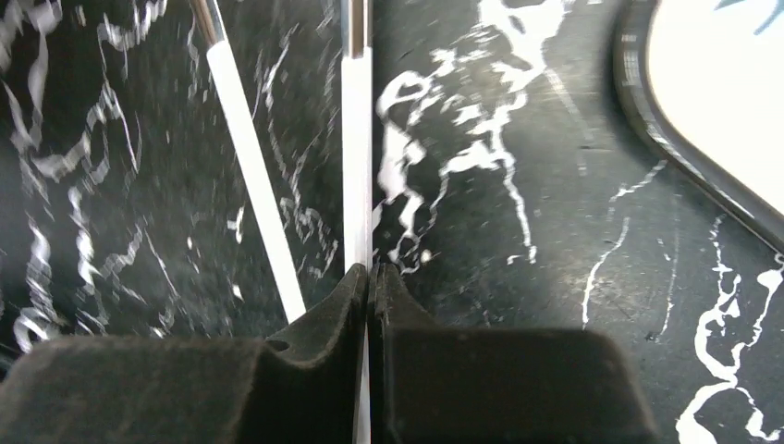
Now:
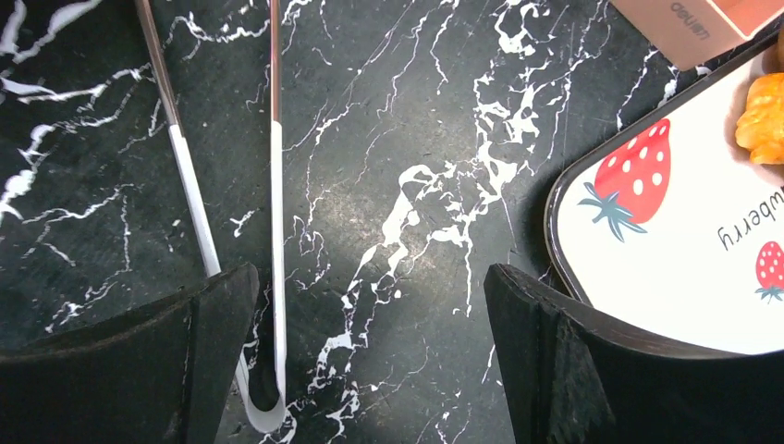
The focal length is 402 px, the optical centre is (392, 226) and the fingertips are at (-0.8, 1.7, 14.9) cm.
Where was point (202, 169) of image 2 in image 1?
[185, 183]
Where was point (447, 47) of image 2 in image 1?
out of view
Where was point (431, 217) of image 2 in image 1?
[438, 143]
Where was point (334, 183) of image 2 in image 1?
[305, 146]
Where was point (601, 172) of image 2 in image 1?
out of view
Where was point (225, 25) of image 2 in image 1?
[135, 16]
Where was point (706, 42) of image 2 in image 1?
out of view
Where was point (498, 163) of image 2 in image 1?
[523, 12]
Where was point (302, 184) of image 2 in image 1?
[273, 159]
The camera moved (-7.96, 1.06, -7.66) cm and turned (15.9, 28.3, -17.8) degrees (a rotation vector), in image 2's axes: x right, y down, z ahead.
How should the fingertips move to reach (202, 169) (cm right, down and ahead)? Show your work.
In image 1: (185, 183)
Lens distortion: small
Corrected for the turn = (185, 183) rotated by (-15.9, -28.3, 17.8) degrees = (-157, 168)
Parallax in x = -157 − 202 = -359 px
Pixels from centre = -157 − 392 = -549 px
Depth = (focal length × move right − pixels from centre × move ahead) ÷ parallax = (402 × (-7.96) − (-549) × (-7.66)) ÷ (-359) = (-3199.92 − 4205.34) ÷ (-359) = -7405.26 ÷ (-359) = 20.6 cm
Right of the camera = (x − centre x) × depth ÷ focal length = (202 − 392) × 20.6 ÷ 402 = -9.7 cm
Down from the camera = (y − centre y) × depth ÷ focal length = (169 − 226) × 20.6 ÷ 402 = -2.9 cm
From the fingertips = (right, down, depth) − fingertips = (-9.7, -2.9, 20.6) − (-0.8, 1.7, 14.9) = (-8.9, -4.6, 5.7) cm
Would closing now pinch that exact spot? no
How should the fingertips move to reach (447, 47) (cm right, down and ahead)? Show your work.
In image 1: out of view, so can't triangulate
Depth by eye ≈ 24.1 cm
Right of the camera = (x − centre x) × depth ÷ focal length = (447 − 392) × 24.1 ÷ 402 = 3.3 cm
Down from the camera = (y − centre y) × depth ÷ focal length = (47 − 226) × 24.1 ÷ 402 = -10.7 cm
From the fingertips = (right, down, depth) − fingertips = (3.3, -10.7, 24.1) − (-0.8, 1.7, 14.9) = (4.1, -12.4, 9.2) cm
Would closing now pinch that exact spot? no
